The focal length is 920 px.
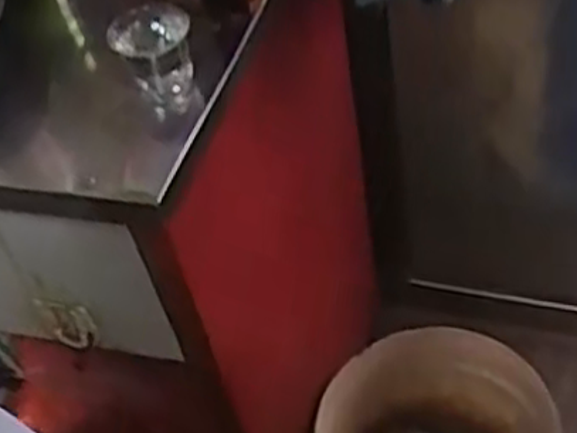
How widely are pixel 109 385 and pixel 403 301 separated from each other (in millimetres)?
545

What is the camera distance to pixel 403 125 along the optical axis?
4.207ft

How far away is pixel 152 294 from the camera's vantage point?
2.148ft

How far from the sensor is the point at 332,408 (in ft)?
3.27

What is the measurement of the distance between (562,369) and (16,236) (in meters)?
0.86

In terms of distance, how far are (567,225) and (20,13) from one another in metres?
0.94

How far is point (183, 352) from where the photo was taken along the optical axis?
2.295ft

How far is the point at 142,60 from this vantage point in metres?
0.61

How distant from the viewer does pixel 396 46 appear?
1.11m

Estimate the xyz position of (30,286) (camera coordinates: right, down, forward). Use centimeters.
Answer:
(-18.5, 5.1, 69.1)

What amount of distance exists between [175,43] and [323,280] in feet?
1.09

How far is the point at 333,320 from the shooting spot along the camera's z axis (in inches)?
35.31

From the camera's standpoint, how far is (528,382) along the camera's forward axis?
3.099 ft

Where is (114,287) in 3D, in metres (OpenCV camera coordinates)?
(-0.121, 0.050, 0.659)

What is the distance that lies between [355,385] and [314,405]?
75mm

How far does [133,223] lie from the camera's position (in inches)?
23.17

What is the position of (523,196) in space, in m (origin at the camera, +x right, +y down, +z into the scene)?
(0.366, -0.032, 1.402)

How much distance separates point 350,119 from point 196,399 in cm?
33.4
